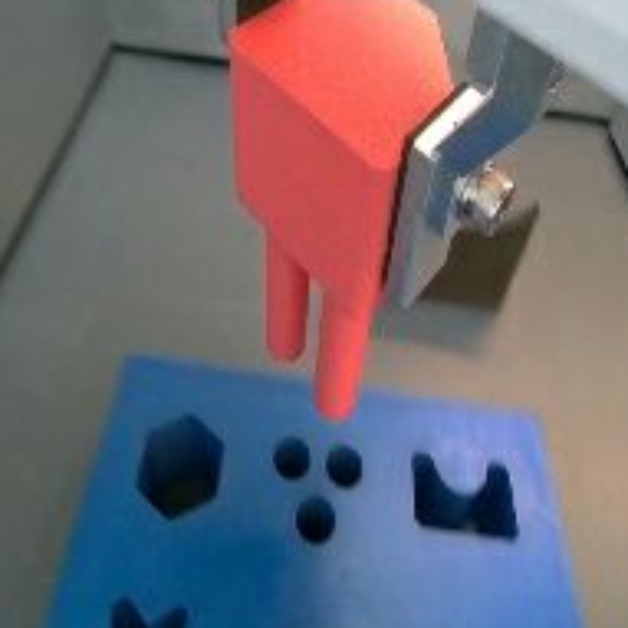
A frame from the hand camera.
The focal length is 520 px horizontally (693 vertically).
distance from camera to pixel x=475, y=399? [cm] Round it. approx. 35 cm
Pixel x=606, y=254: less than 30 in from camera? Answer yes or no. yes
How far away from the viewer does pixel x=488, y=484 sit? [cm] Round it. approx. 28 cm
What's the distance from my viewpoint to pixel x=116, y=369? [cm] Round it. approx. 33 cm
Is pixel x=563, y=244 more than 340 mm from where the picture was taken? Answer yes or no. yes
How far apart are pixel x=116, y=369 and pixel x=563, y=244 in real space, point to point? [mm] approx. 366 mm
